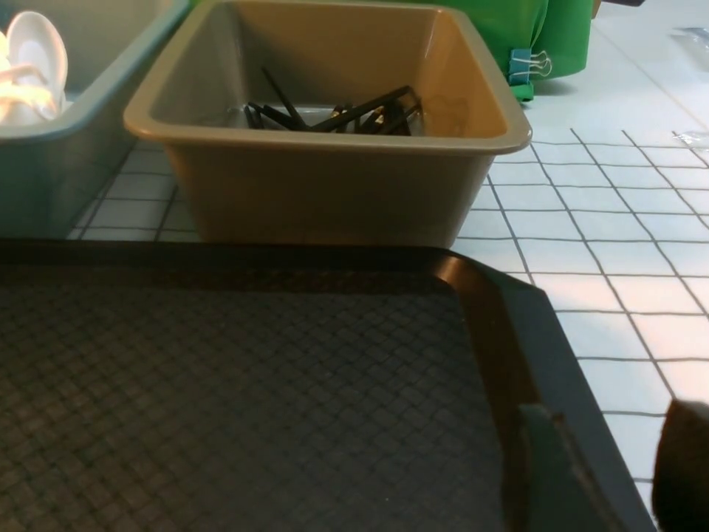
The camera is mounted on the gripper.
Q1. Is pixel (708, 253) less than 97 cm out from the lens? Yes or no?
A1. yes

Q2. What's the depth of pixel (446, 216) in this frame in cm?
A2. Close to 40.6 cm.

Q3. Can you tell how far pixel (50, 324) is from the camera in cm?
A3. Maybe 35.2 cm.

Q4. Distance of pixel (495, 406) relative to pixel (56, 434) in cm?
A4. Estimated: 19.7 cm.

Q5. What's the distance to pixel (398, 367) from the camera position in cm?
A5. Its depth is about 33.3 cm.

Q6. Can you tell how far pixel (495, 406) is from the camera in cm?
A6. Roughly 31.3 cm.

